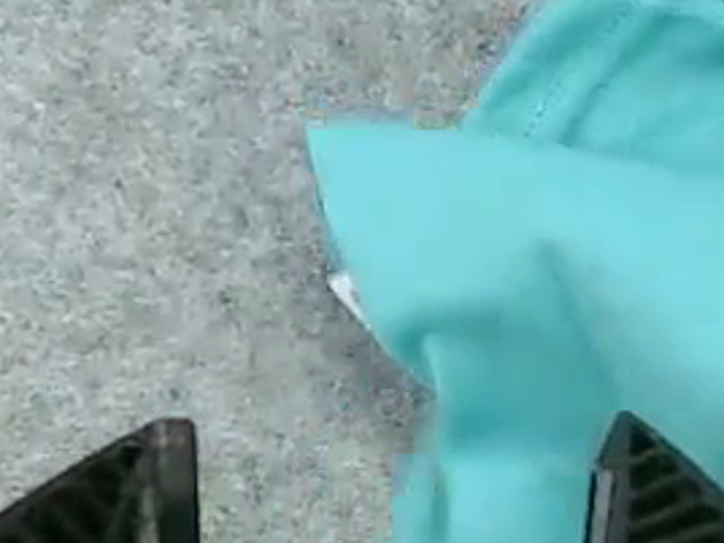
Input: How far is it from the surface at <336, 417> over to the surface at <28, 39> (inches)? A rough figure will do.
Output: 4 inches
Input: How far is it from the surface at <90, 128> over to the surface at <374, 520> (inches)? A rough figure will do.
Output: 4 inches
Input: How far is it from the surface at <95, 428> over to the surface at <482, 66> (inches)? A rough figure will do.
Output: 4 inches
Input: Looking at this photo, what's the depth of the surface at <374, 520> (inches)? A rough figure will do.
Output: 10 inches
Input: What's the z-distance of the surface at <95, 428> from the camera (inches)? A rough figure will do.
Output: 10 inches
Input: How far off is the surface at <276, 17> from whoever took this picture (inches)? A rough figure will do.
Output: 9 inches
Input: How far from the camera would you say the surface at <90, 128> is (inches)? A rough figure will do.
Output: 9 inches
